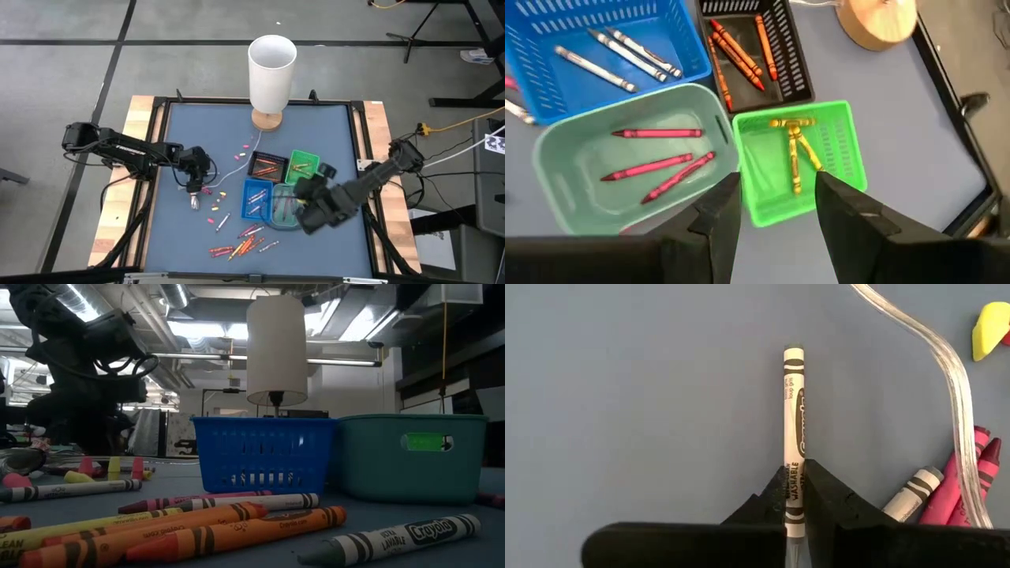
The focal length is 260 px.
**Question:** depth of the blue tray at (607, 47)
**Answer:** 0.274 m

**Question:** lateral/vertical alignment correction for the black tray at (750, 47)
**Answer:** 0.018 m left, 0.052 m up

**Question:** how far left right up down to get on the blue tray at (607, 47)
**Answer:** 0.170 m left, 0.054 m up

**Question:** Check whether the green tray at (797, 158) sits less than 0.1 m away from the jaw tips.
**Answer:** no

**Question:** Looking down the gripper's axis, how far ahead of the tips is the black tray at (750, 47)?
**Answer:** 0.263 m

